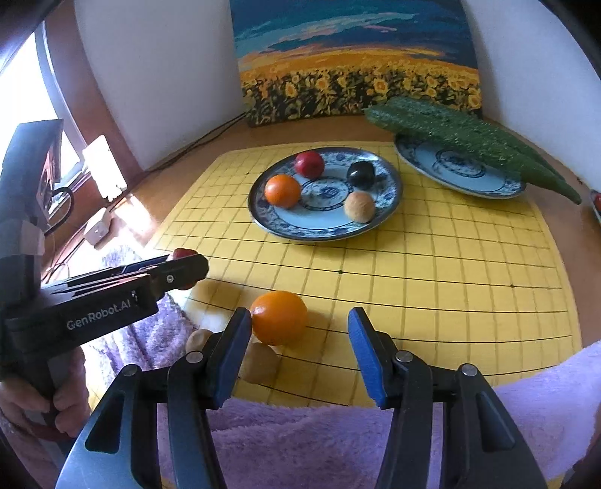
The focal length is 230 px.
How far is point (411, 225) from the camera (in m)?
0.180
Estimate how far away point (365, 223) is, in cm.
17.8
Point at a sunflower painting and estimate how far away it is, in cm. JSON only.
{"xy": [311, 58], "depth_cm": 32.3}
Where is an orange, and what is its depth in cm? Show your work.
Position in the image: (278, 313)
Endpoints: (276, 291), (283, 344)
Size in the image = √((283 - 276)² + (344 - 291)²) = 53 px
Physical size ≈ 3.1 cm
Distance from the camera = focal length × physical size / size in the image = 230 × 3.1 / 53 = 13.5 cm
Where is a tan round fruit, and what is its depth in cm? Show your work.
Position in the image: (360, 207)
Endpoints: (344, 203), (375, 209)
Size in the image = √((375 - 344)² + (209 - 203)²) = 32 px
Physical size ≈ 2.5 cm
Distance from the camera = focal length × physical size / size in the image = 230 × 2.5 / 32 = 18.0 cm
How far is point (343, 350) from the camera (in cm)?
13.0
